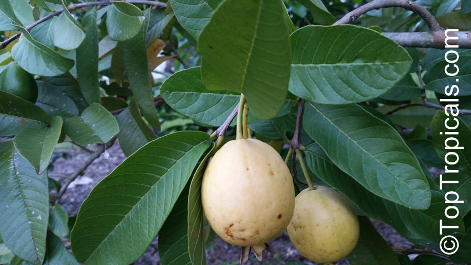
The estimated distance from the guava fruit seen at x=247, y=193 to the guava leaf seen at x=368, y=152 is 0.108 metres.
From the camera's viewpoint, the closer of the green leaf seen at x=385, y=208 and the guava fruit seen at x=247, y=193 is the guava fruit.
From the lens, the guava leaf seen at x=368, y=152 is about 0.384 metres away.
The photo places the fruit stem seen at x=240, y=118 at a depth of 0.358 metres.
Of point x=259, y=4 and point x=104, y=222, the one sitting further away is point x=104, y=222.
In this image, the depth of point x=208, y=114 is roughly 0.414 metres.
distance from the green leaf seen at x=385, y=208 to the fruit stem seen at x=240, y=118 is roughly 0.154 metres
